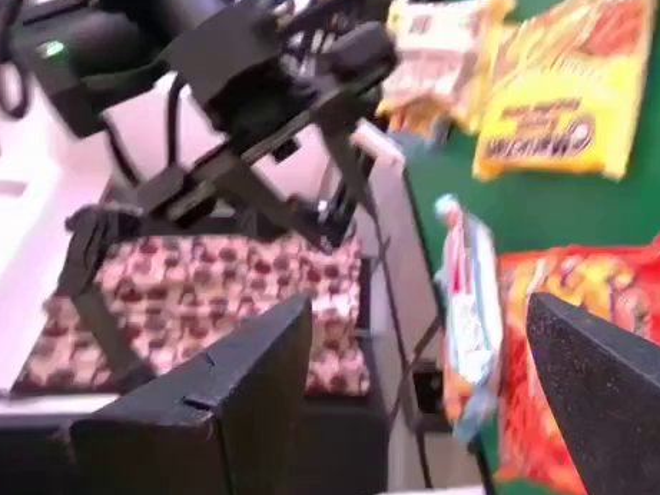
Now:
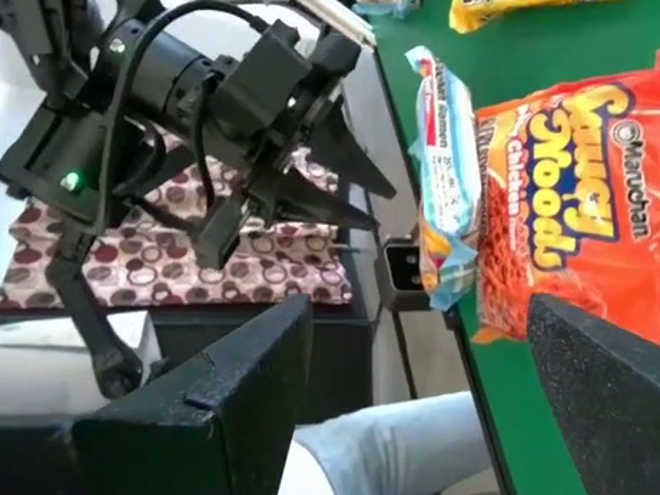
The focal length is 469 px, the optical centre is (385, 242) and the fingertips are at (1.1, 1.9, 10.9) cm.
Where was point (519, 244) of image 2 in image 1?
[537, 392]
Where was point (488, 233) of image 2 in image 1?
[509, 377]
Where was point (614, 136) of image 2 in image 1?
[623, 305]
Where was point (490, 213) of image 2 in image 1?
[511, 359]
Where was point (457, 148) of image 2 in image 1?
[481, 295]
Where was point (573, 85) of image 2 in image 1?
[585, 249]
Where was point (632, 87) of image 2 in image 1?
[635, 264]
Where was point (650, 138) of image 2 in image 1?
[654, 310]
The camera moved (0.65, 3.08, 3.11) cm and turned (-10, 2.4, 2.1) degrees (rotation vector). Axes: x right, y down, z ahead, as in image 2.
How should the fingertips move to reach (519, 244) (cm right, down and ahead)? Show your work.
Match in image 1: (537, 392)
Lens distortion: small
With the camera's turn undone = (537, 392) rotated by (10, -2.4, -2.1) degrees = (514, 299)
Disparity in y = 299 − 244 = 55 px
Pixels from centre = 299 − 242 = 57 px
Depth = (focal length × move down − pixels from centre × move ahead) ÷ disparity = (469 × 3.08 − 57 × 3.11) ÷ 55 = (1444.52 − 177.27) ÷ 55 = 1267.25 ÷ 55 = 23.0 cm
Right of the camera = (x − centre x) × depth ÷ focal length = (519 − 385) × 23.0 ÷ 469 = 6.6 cm
Down from the camera = (y − centre y) × depth ÷ focal length = (244 − 242) × 23.0 ÷ 469 = 0.1 cm
Offset = (right, down, depth) − fingertips = (6.6, 0.1, 23.0) − (1.1, 1.9, 10.9) = (5.5, -1.8, 12.1) cm
Between the fingers? no
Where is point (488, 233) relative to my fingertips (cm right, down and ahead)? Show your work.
Match in image 1: (509, 377)
Lens distortion: small
With the camera's turn undone = (509, 377) rotated by (10, -2.4, -2.1) degrees = (488, 287)
Disparity in y = 287 − 233 = 54 px
Pixels from centre = 287 − 242 = 45 px
Depth = (focal length × move down − pixels from centre × move ahead) ÷ disparity = (469 × 3.08 − 45 × 3.11) ÷ 54 = (1444.52 − 139.95) ÷ 54 = 1304.57 ÷ 54 = 24.2 cm
Right of the camera = (x − centre x) × depth ÷ focal length = (488 − 385) × 24.2 ÷ 469 = 5.3 cm
Down from the camera = (y − centre y) × depth ÷ focal length = (233 − 242) × 24.2 ÷ 469 = -0.5 cm
Offset = (right, down, depth) − fingertips = (5.3, -0.5, 24.2) − (1.1, 1.9, 10.9) = (4.2, -2.4, 13.3) cm
Between the fingers? no
